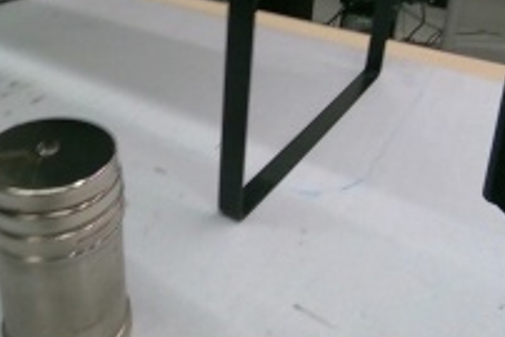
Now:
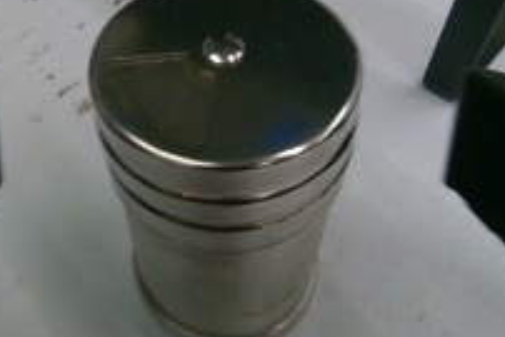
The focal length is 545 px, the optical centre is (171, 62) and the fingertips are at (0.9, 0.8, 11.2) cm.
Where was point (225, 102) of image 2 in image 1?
[45, 167]
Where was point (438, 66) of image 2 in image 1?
[224, 194]
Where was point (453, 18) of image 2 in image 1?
[223, 158]
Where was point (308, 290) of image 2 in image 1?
[123, 330]
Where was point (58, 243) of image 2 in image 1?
out of view
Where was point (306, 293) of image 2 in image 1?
[121, 331]
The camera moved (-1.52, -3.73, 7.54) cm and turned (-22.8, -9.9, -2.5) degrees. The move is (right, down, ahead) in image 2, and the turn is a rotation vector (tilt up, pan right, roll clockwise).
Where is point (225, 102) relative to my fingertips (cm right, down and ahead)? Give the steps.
Match in image 1: (45, 167)
Lens distortion: small
Without the rotation = (45, 167) rotated by (22.8, 9.9, 2.5) degrees = (142, -57)
Parallax in y = -57 − 102 = -159 px
Pixels from centre = -57 − 62 = -119 px
Depth = (focal length × move down − pixels from centre × move ahead) / parallax = (545 × (-3.73) − (-119) × 7.54) / (-159) = (-2032.85 − (-897.26)) / (-159) = -1135.59 / (-159) = 7.1 cm
Right of the camera = (x − centre x) × depth / focal length = (225 − 171) × 7.1 / 545 = 0.7 cm
Down from the camera = (y − centre y) × depth / focal length = (102 − 62) × 7.1 / 545 = 0.5 cm
From the fingertips = (right, down, depth) − fingertips = (0.7, 0.5, 7.1) − (0.9, 0.8, 11.2) = (-0.2, -0.3, -4.1) cm
If I closed now, would that point be between the fingertips? maybe
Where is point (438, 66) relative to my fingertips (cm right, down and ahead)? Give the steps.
Match in image 1: (224, 194)
Lens distortion: small
Without the rotation = (224, 194) rotated by (22.8, 9.9, 2.5) degrees = (320, -22)
Parallax in x = 320 − 438 = -118 px
Pixels from centre = 320 − 171 = 149 px
Depth = (focal length × move right − pixels from centre × move ahead) / parallax = (545 × (-1.52) − 149 × 7.54) / (-118) = (-828.4 − 1123.46) / (-118) = -1951.86 / (-118) = 16.5 cm
Right of the camera = (x − centre x) × depth / focal length = (438 − 171) × 16.5 / 545 = 8.1 cm
Down from the camera = (y − centre y) × depth / focal length = (66 − 62) × 16.5 / 545 = 0.1 cm
From the fingertips = (right, down, depth) − fingertips = (8.1, 0.1, 16.5) − (0.9, 0.8, 11.2) = (7.2, -0.7, 5.3) cm
If I closed now, would that point be between the fingertips? no
